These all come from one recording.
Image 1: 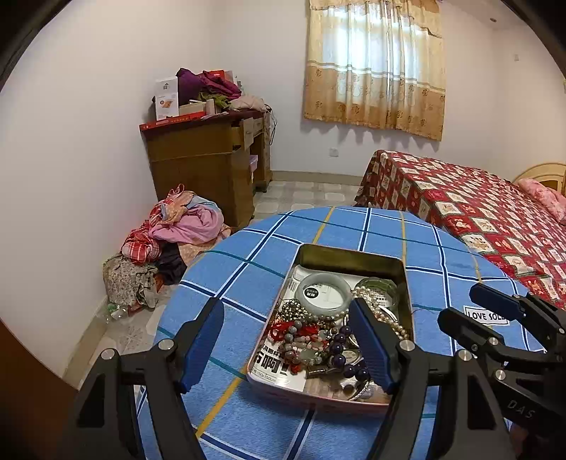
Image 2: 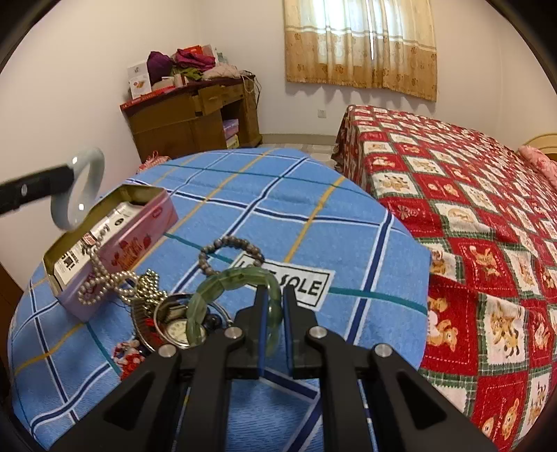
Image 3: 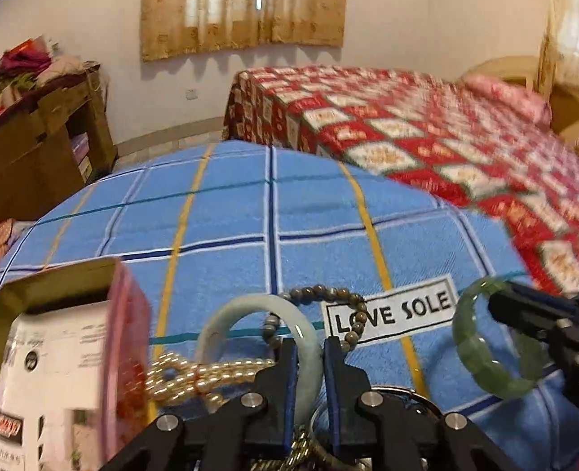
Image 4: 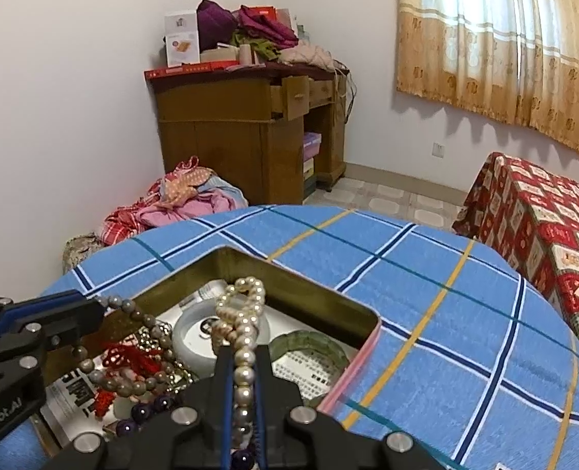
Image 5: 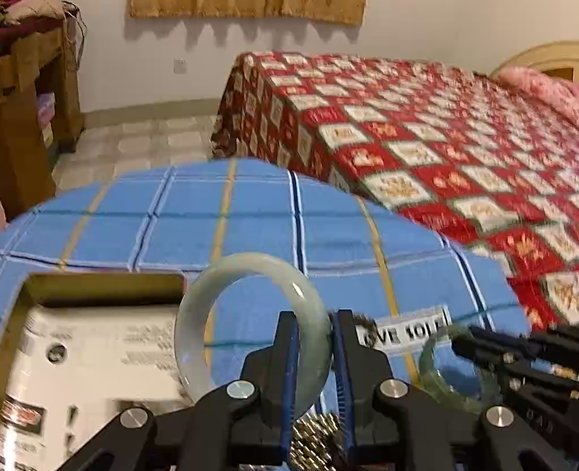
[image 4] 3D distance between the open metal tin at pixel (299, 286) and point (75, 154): 44 inches.
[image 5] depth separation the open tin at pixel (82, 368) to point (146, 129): 69 inches.
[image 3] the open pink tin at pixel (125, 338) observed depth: 5 inches.
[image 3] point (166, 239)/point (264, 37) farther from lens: Point (264, 37).
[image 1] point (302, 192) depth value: 82 inches.
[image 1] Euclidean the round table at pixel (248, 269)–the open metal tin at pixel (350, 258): 6 inches.
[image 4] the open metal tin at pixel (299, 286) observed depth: 9 inches.
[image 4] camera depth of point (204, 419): 3 inches.
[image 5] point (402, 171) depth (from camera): 21 inches.
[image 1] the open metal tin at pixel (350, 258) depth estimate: 12 inches.
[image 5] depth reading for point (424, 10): 81 inches.
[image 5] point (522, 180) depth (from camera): 23 inches.
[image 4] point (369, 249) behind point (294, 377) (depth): 5 inches.
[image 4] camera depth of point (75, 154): 37 inches.
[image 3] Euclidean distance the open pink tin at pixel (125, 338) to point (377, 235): 8 inches.
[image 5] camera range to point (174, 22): 68 inches.
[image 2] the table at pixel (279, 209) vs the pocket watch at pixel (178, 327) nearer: The pocket watch.
